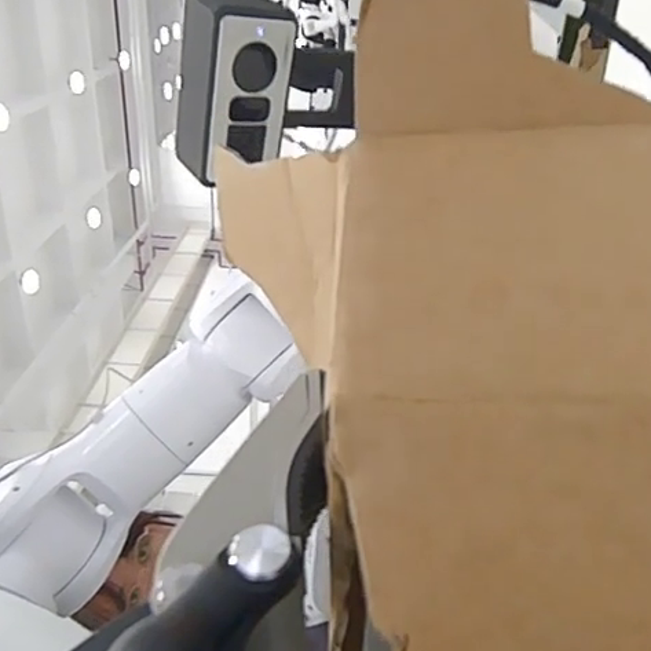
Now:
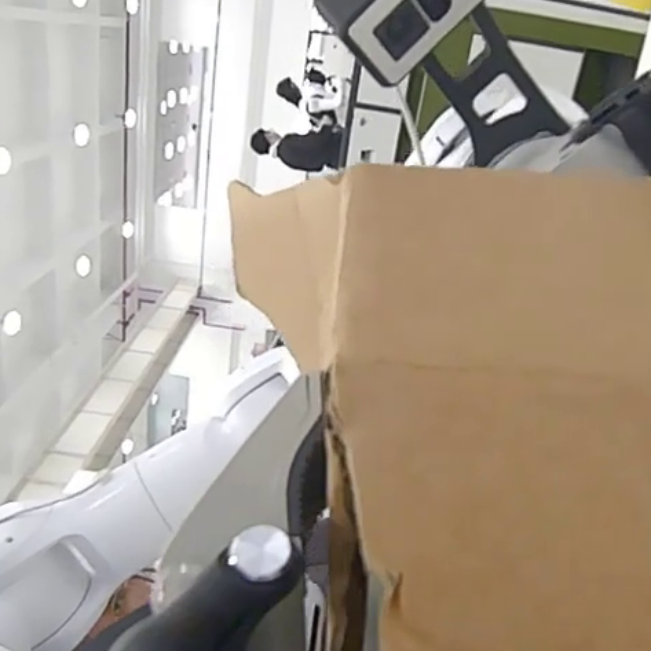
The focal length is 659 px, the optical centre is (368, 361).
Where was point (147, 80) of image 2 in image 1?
[138, 17]
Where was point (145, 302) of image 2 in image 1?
[159, 249]
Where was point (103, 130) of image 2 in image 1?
[99, 75]
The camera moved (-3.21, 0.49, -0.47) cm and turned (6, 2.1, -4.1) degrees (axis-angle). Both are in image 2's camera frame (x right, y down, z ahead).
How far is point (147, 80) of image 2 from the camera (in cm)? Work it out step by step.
In image 1: (138, 17)
Lens distortion: small
Corrected for the turn = (138, 17) rotated by (-6, -2.1, 4.1) degrees = (144, 81)
Shift in x = 144 - 147 = -3 px, too small to triangulate
Estimated depth: about 719.5 cm
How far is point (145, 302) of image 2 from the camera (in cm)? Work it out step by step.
In image 1: (159, 249)
Lens distortion: small
Corrected for the turn = (159, 249) rotated by (-6, -2.1, 4.1) degrees = (141, 303)
Shift in x = 141 - 145 = -4 px, too small to triangulate
Estimated depth: about 740.4 cm
